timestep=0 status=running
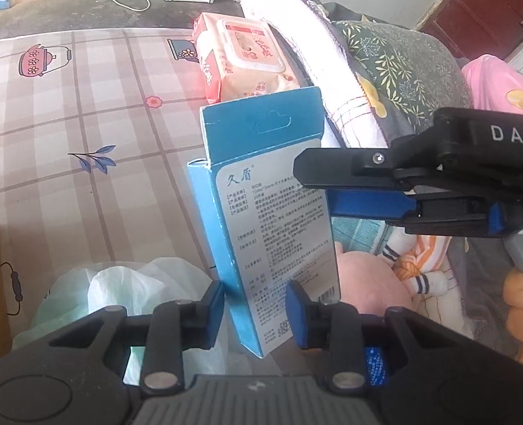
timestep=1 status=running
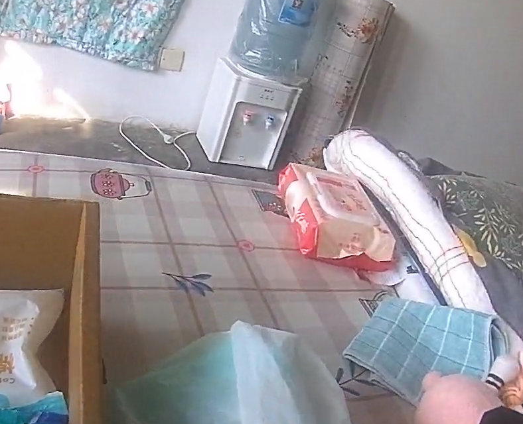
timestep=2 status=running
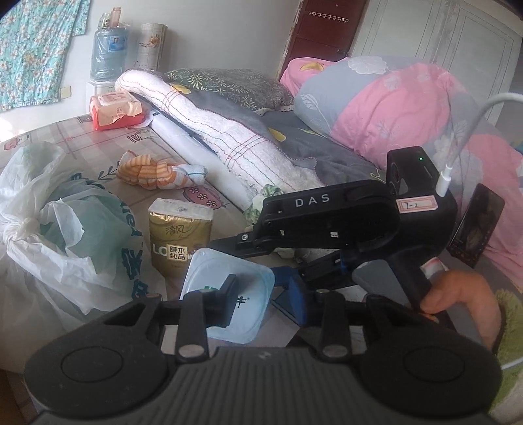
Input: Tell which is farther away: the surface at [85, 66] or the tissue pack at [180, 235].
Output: surface at [85, 66]
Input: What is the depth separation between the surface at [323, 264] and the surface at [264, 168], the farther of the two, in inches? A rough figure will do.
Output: 5
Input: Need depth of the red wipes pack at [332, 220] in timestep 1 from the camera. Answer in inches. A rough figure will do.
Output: 22
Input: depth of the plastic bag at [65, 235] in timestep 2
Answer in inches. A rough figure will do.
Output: 5
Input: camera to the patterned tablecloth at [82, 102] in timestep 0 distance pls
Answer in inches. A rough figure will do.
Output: 12
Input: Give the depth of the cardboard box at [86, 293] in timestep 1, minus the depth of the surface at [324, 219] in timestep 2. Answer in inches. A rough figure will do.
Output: 5
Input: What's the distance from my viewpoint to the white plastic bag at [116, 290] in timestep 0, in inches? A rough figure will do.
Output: 6
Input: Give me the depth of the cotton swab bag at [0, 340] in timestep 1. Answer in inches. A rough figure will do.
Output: 12
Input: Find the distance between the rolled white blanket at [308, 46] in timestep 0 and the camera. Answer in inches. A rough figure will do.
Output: 16
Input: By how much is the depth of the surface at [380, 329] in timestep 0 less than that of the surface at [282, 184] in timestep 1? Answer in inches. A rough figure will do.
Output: 23
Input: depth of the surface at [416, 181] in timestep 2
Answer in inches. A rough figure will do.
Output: 6
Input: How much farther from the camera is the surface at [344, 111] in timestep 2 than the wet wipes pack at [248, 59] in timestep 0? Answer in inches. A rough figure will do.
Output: 5
